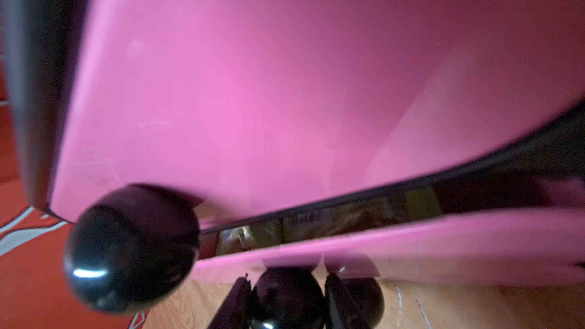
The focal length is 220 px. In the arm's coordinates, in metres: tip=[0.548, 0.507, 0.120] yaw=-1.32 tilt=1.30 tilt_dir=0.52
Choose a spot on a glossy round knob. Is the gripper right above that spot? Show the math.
Glossy round knob: pixel (286, 314)
Spot straight below the gripper: (288, 288)
Error right in the image ≈ 0.012 m
Error up in the image ≈ -0.011 m
Image right, in the arm's axes = (cos(yaw), sin(yaw)) = (cos(-1.32), sin(-1.32)) = (0.248, -0.969)
Image up, in the arm's axes = (-sin(yaw), cos(yaw)) = (0.969, 0.248)
Move = error right · image right + error up · image up = 0.012 · (0.248, -0.969) + (-0.011) · (0.969, 0.248) = (-0.008, -0.014) m
Target = tip + move = (0.548, 0.507) + (-0.008, -0.014) = (0.540, 0.493) m
Distance to move = √((-0.008)² + (-0.014)²) = 0.016 m
Lined up (within 0.02 m)? 0.016 < 0.02, so yes
